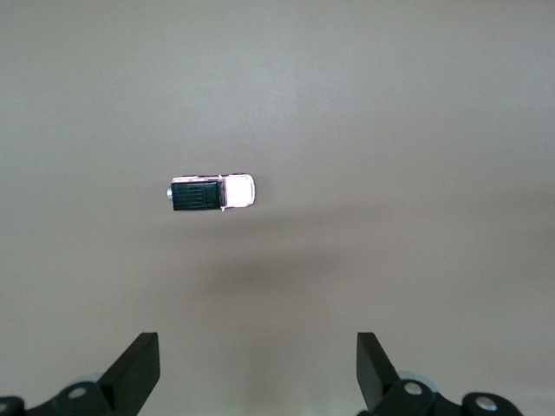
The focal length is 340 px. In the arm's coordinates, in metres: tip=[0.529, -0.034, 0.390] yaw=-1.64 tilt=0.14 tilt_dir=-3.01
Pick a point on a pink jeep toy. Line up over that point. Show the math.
Pink jeep toy: pixel (212, 191)
Where the gripper would land: (266, 195)
Error right in the image: about -0.079 m
Error up in the image: about 0.015 m
Image right, in the arm's axes = (cos(yaw), sin(yaw)) = (cos(-1.64), sin(-1.64)) = (-0.069, -0.998)
Image up, in the arm's axes = (-sin(yaw), cos(yaw)) = (0.998, -0.069)
Move = error right * image right + error up * image up = -0.079 * (-0.069, -0.998) + 0.015 * (0.998, -0.069) = (0.020, 0.078) m
Target = tip + move = (0.529, -0.034) + (0.020, 0.078) = (0.549, 0.044) m
Length of the move = sqrt(0.020^2 + 0.078^2) = 0.081 m
Already lined up (within 0.02 m)? 0.081 >= 0.02, so no
